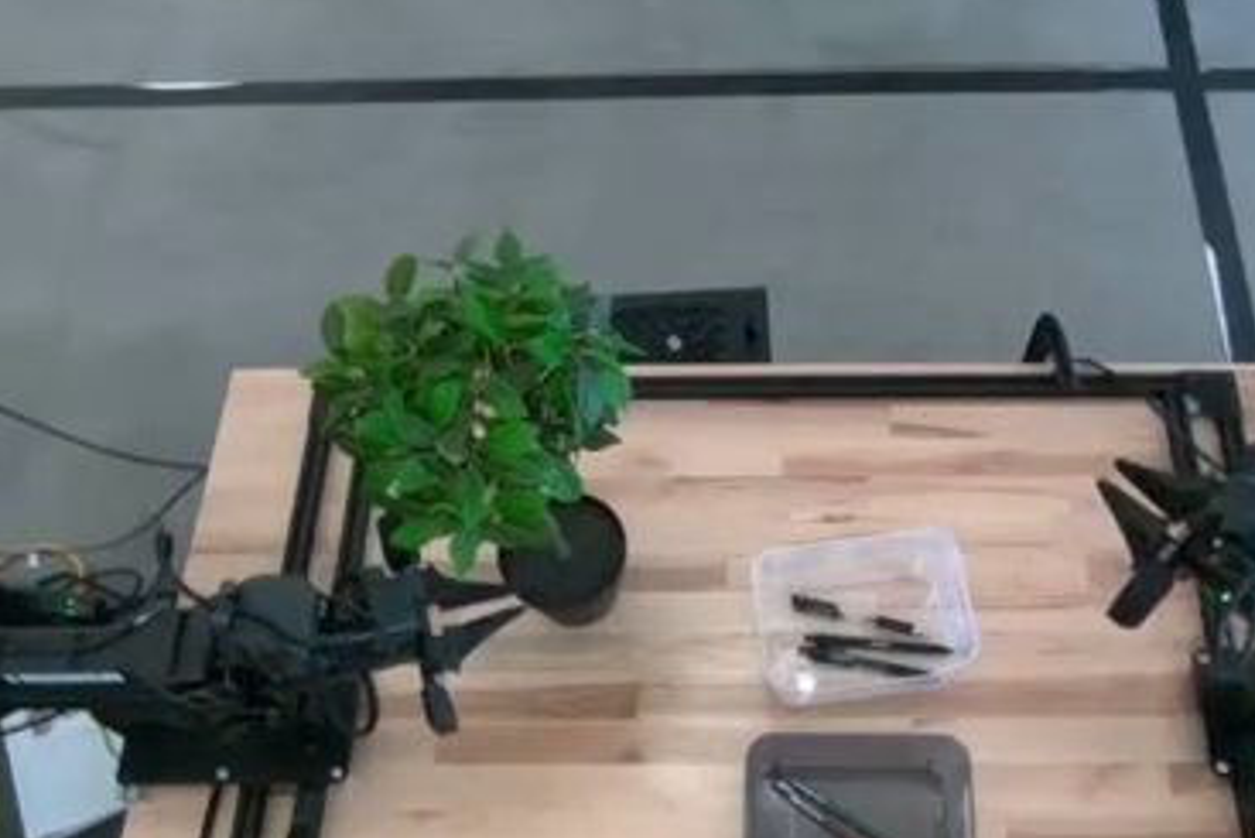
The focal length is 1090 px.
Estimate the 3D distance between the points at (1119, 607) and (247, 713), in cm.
71.3
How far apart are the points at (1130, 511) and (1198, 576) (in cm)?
7.4
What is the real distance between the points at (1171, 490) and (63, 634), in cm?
89.4
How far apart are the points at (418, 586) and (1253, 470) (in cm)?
68.7
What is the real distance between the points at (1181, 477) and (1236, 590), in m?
0.104
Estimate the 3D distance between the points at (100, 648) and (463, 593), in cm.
27.6
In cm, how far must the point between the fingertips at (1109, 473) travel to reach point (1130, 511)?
4.5
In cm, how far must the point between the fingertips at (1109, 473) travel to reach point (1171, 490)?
5.1
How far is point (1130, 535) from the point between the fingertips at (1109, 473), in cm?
5.5
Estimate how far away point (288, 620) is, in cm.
78.5
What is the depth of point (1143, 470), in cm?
90.5
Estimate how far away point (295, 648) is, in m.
0.801
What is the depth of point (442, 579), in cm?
89.6
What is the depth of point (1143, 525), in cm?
87.5
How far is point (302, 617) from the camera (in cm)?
78.8
